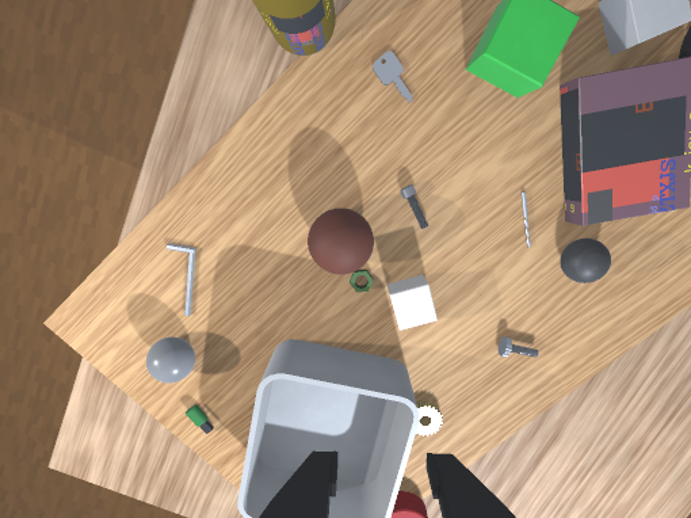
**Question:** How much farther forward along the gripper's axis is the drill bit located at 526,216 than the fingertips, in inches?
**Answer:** About 10.6 in.

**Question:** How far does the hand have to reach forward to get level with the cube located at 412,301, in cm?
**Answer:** About 23.7 cm.

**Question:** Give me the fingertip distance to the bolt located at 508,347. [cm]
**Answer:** About 29.8 cm.

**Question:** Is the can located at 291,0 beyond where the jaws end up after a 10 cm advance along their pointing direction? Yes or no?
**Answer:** Yes.

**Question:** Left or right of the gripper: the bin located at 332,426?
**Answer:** Left.

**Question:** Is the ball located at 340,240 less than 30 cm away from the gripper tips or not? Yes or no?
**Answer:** Yes.

